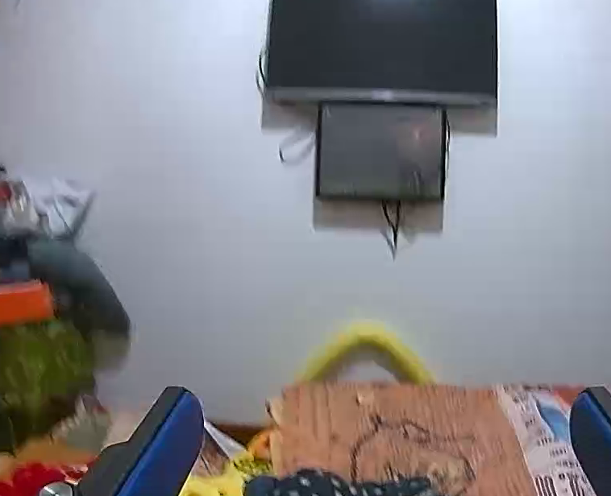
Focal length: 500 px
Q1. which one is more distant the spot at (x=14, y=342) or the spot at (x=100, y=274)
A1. spot at (x=100, y=274)

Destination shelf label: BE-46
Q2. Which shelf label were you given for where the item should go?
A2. The item should go to the shelf labeled BE-46.

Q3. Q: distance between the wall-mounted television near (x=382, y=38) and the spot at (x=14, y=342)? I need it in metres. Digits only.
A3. 1.44

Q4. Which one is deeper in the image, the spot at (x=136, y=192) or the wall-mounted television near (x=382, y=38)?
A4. spot at (x=136, y=192)

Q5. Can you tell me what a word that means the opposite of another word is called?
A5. It is called an antonym.

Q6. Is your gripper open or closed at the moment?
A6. My gripper is open, with its two fingers far apart.

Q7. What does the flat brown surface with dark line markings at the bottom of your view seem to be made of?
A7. It seems to be made of cardboard.

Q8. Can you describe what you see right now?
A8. I see a pale wall with a large dark screen and a smaller dark panel mounted below it, a yellow curved object near the bottom, a brown sheet with dark markings, and a pile of colorful clutter on the left.

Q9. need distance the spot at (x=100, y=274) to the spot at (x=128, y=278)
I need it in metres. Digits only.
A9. 0.14

